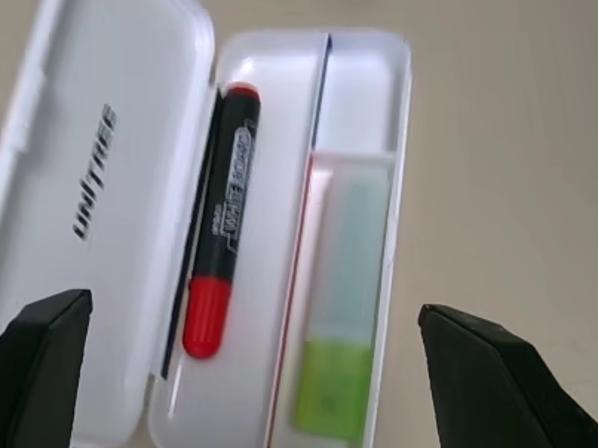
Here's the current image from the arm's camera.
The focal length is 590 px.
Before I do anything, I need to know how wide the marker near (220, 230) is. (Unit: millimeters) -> 17
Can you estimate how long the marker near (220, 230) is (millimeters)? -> 124
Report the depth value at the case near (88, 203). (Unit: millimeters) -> 215
